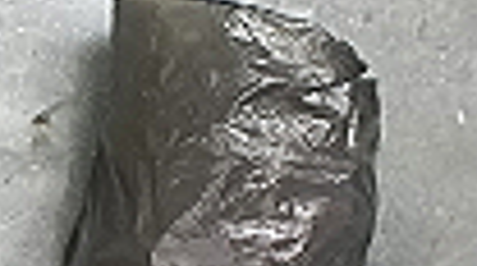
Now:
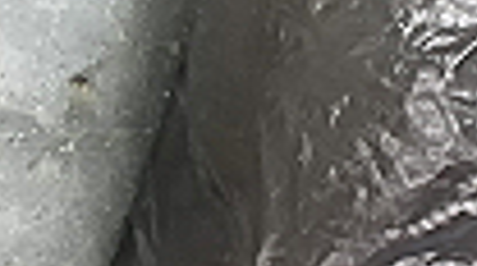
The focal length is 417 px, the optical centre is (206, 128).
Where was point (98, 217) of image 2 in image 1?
[57, 218]
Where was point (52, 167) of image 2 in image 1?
[23, 182]
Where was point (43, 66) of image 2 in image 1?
[12, 112]
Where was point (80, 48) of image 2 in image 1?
[39, 97]
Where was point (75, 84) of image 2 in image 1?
[36, 123]
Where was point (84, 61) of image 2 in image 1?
[43, 107]
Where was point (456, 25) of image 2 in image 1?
[236, 86]
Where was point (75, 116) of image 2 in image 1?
[38, 146]
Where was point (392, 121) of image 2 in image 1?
[200, 143]
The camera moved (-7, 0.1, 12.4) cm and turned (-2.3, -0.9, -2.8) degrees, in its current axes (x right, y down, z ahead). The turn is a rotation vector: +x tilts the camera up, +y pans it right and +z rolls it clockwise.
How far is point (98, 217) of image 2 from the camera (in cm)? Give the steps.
Match in image 1: (57, 218)
Lens distortion: small
Corrected for the turn = (57, 218) rotated by (2.3, 0.9, 2.8) degrees = (62, 193)
Parallax in x = 62 − 98 = -36 px
Pixels from centre = 62 − 206 = -144 px
Depth = (focal length × move right − pixels from centre × move ahead) ÷ parallax = (417 × (-7) − (-144) × 12.4) ÷ (-36) = (-2919 − (-1785.6)) ÷ (-36) = -1133.4 ÷ (-36) = 31.5 cm
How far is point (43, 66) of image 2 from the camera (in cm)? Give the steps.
Match in image 1: (12, 112)
Lens distortion: small
Corrected for the turn = (12, 112) rotated by (2.3, 0.9, 2.8) degrees = (21, 86)
Parallax in x = 21 − 43 = -22 px
Pixels from centre = 21 − 206 = -185 px
Depth = (focal length × move right − pixels from centre × move ahead) ÷ parallax = (417 × (-7) − (-185) × 12.4) ÷ (-22) = (-2919 − (-2294)) ÷ (-22) = -625 ÷ (-22) = 28.4 cm
